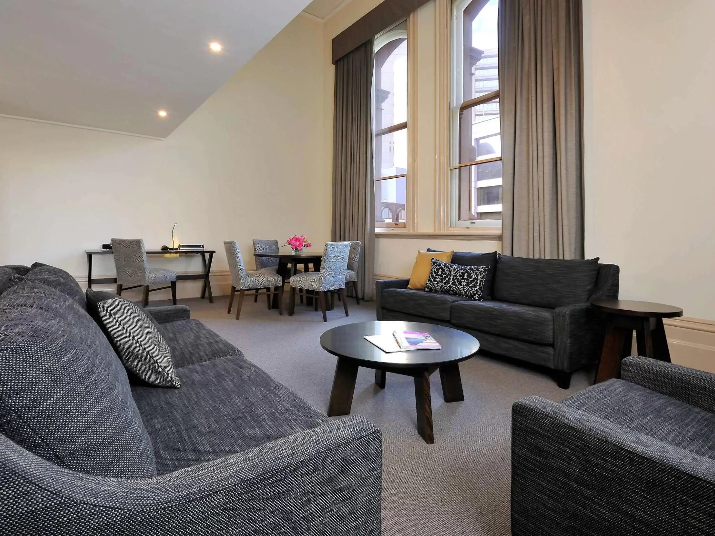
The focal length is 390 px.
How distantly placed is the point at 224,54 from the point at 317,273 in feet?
7.81

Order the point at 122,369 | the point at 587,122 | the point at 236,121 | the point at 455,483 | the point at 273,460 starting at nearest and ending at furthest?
the point at 273,460
the point at 122,369
the point at 455,483
the point at 587,122
the point at 236,121

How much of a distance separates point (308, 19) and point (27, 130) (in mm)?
4255

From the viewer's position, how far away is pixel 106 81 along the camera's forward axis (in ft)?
10.6

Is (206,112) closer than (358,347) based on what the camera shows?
No

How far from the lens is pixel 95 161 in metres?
4.80

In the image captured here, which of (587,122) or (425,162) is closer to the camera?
(587,122)

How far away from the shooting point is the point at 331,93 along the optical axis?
6348 millimetres

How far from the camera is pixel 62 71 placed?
9.95ft

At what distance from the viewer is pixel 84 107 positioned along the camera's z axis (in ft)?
13.0

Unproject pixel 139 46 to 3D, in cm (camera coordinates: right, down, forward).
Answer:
(-148, -150, 264)

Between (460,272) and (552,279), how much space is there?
2.46ft

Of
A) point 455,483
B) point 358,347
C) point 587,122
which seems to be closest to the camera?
point 455,483

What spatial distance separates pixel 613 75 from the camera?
3018mm

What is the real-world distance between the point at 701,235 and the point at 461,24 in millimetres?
3404

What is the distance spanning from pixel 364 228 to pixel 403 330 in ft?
11.4

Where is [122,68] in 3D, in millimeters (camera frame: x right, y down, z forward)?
(-1807, -1532, 2992)

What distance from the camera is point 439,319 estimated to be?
10.7 ft

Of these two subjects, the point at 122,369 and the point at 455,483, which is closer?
the point at 122,369

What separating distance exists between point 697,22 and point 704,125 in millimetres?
690

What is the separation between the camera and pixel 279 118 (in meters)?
6.09

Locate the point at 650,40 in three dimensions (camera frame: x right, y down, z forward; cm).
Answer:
(212, -165, 283)

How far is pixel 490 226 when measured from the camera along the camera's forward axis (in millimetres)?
4230
